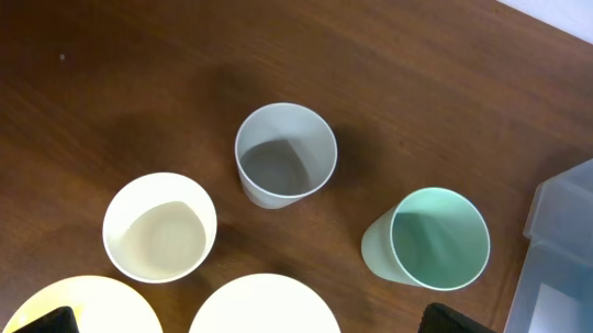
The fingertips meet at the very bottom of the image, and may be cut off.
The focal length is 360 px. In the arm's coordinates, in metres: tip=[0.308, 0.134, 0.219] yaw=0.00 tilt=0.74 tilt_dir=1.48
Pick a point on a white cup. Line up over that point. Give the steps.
White cup: pixel (286, 141)
Spot straight below the gripper: (231, 309)
Error right in the picture ≈ 0.046 m
Error up in the picture ≈ 0.146 m
Picture right, in the arm's axes = (cos(yaw), sin(yaw)) = (cos(0.00), sin(0.00)) = (1.000, 0.000)
Picture up, in the arm's axes = (-sin(yaw), cos(yaw)) = (0.000, 1.000)
Move = error right × picture right + error up × picture up = 0.046 × (1.000, 0.000) + 0.146 × (0.000, 1.000) = (0.046, 0.146) m
Goal = tip + move = (0.308, 0.134) + (0.046, 0.146) = (0.354, 0.280) m
Distance to move = √(0.046² + 0.146²) = 0.153 m
Already lined up (within 0.02 m)? 0.153 ≥ 0.02, so no
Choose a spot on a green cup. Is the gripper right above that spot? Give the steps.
Green cup: pixel (426, 240)
Spot straight below the gripper: (231, 309)
Error right in the picture ≈ 0.179 m
Error up in the picture ≈ 0.062 m
Picture right, in the arm's axes = (cos(yaw), sin(yaw)) = (cos(0.00), sin(0.00)) = (1.000, 0.000)
Picture up, in the arm's axes = (-sin(yaw), cos(yaw)) = (0.000, 1.000)
Move = error right × picture right + error up × picture up = 0.179 × (1.000, 0.000) + 0.062 × (0.000, 1.000) = (0.179, 0.062) m
Goal = tip + move = (0.308, 0.134) + (0.179, 0.062) = (0.487, 0.196) m
Distance to move = √(0.179² + 0.062²) = 0.189 m
Lined up (within 0.02 m)? 0.189 ≥ 0.02, so no
